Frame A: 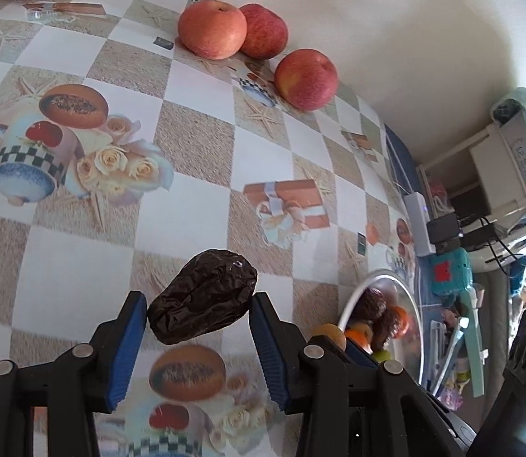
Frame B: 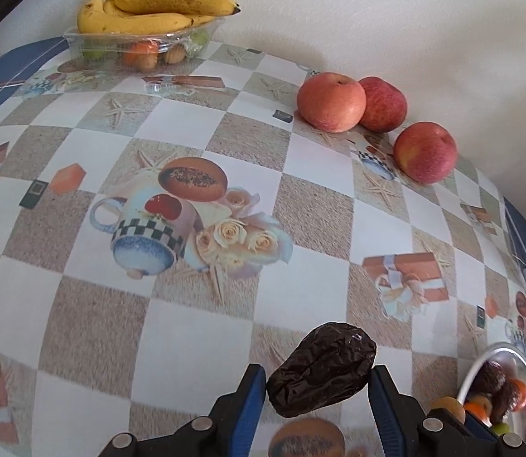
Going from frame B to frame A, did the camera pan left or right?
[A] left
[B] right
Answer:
B
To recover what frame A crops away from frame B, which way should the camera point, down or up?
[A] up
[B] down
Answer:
A
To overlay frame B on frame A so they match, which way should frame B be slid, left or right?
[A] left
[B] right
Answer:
A
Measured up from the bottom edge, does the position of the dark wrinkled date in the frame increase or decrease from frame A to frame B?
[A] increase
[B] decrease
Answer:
B
